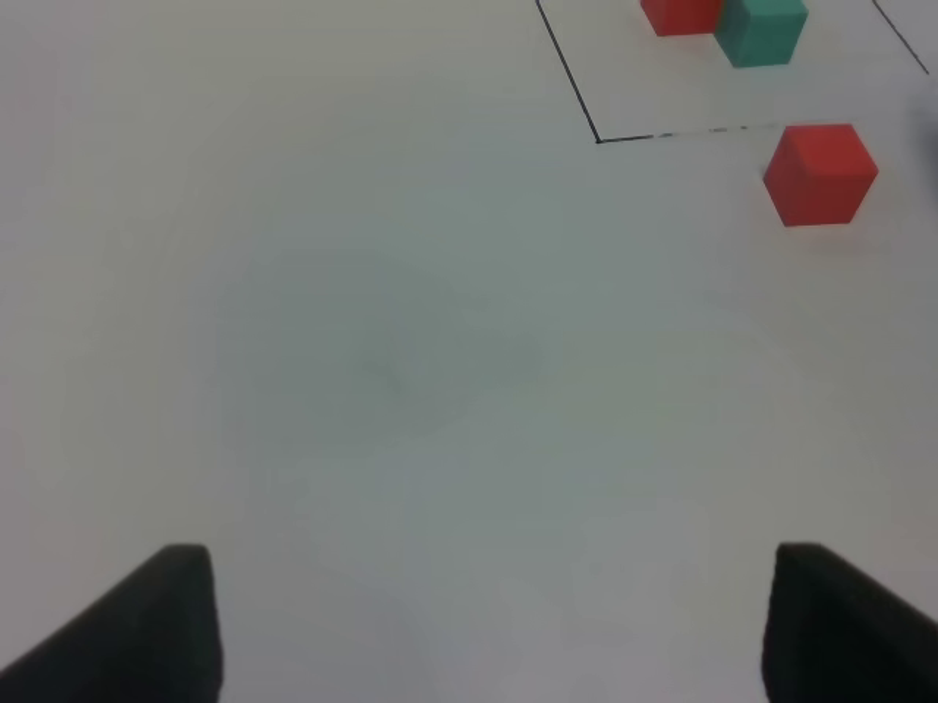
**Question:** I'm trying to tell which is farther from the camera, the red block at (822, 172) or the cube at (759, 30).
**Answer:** the cube

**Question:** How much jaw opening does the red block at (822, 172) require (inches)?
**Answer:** 2.3 inches

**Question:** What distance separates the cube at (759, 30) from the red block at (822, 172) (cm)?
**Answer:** 13.9 centimetres

